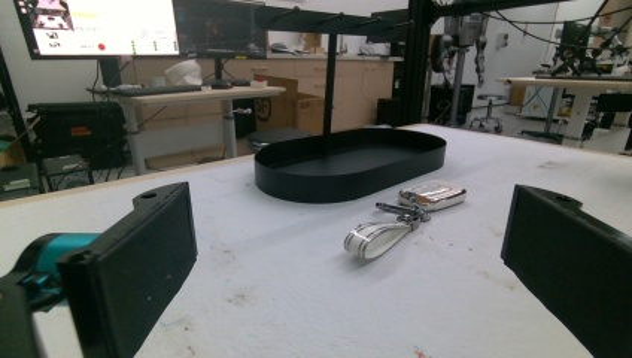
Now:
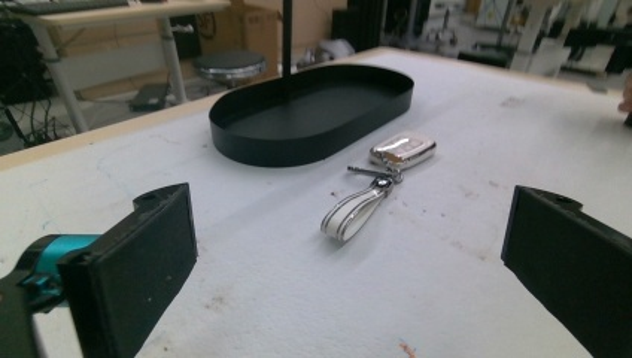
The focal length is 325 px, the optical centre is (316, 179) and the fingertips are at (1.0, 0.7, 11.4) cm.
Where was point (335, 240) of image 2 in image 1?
[358, 259]
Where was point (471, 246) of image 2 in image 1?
[499, 276]
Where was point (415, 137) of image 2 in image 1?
[444, 184]
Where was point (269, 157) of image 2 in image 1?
[303, 193]
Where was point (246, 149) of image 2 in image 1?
[283, 185]
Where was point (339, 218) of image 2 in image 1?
[361, 236]
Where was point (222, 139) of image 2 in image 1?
[263, 176]
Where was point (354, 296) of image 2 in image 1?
[371, 306]
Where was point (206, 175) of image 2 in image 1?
[245, 204]
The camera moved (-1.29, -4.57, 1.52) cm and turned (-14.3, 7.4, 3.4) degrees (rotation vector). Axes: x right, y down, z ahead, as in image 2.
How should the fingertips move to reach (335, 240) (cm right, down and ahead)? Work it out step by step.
Same point in image 1: (358, 259)
Lens distortion: small
With the camera's turn undone = (358, 259) rotated by (14.3, -7.4, -3.4) degrees = (317, 175)
Disparity in y = 175 - 240 = -65 px
Pixels from centre = 175 - 179 = -4 px
Depth = (focal length × move down - pixels from centre × move ahead) / disparity = (325 × (-4.57) - (-4) × 1.52) / (-65) = (-1485.25 - (-6.08)) / (-65) = -1479.17 / (-65) = 22.8 cm
Right of the camera = (x - centre x) × depth / focal length = (335 - 316) × 22.8 / 325 = 1.3 cm
Down from the camera = (y - centre y) × depth / focal length = (240 - 179) × 22.8 / 325 = 4.3 cm
Offset = (right, down, depth) - fingertips = (1.3, 4.3, 22.8) - (1.0, 0.7, 11.4) = (0.3, 3.6, 11.4) cm
Between the fingers? no
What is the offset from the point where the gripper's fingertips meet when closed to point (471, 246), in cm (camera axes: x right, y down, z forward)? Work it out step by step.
Same point in image 1: (499, 276)
Lens distortion: small
With the camera's turn undone = (499, 276) rotated by (14.3, -7.4, -3.4) degrees = (444, 180)
Disparity in y = 180 - 246 = -66 px
Pixels from centre = 180 - 179 = 1 px
Depth = (focal length × move down - pixels from centre × move ahead) / disparity = (325 × (-4.57) - 1 × 1.52) / (-66) = (-1485.25 - 1.52) / (-66) = -1486.77 / (-66) = 22.5 cm
Right of the camera ≈ 10.9 cm
Down from the camera ≈ 4.8 cm
Offset = (right, down, depth) - fingertips = (10.9, 4.8, 22.5) - (1.0, 0.7, 11.4) = (9.9, 4.1, 11.1) cm
Between the fingers? no
